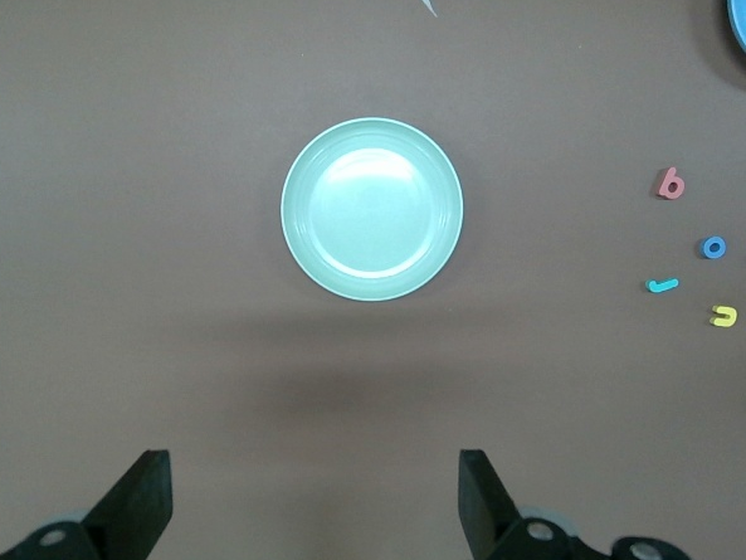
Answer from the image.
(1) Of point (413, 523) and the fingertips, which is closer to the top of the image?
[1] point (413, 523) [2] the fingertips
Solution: 2
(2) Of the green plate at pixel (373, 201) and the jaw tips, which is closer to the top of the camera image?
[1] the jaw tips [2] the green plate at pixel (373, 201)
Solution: 2
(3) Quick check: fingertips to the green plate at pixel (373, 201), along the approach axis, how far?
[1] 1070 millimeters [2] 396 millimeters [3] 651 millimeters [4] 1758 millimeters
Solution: 2
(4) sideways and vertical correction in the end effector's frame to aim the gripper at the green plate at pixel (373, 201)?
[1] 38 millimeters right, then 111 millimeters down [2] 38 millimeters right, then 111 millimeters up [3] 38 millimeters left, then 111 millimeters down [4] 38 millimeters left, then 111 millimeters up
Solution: 2
